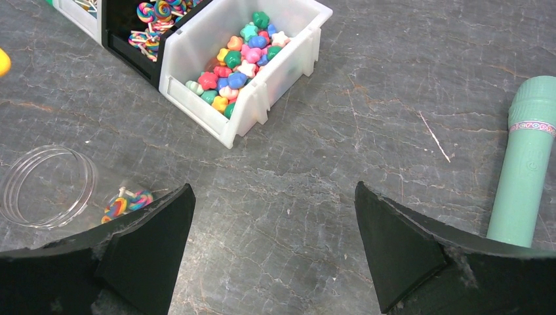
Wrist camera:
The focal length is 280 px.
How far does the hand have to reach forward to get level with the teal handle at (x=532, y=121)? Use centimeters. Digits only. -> 12.8
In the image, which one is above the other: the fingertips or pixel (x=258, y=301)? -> the fingertips
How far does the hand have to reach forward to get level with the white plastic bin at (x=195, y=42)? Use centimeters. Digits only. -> 22.9
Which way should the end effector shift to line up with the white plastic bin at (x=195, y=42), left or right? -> left
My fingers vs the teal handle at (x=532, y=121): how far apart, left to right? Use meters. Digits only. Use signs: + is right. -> +0.261
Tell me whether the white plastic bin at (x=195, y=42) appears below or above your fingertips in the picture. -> above
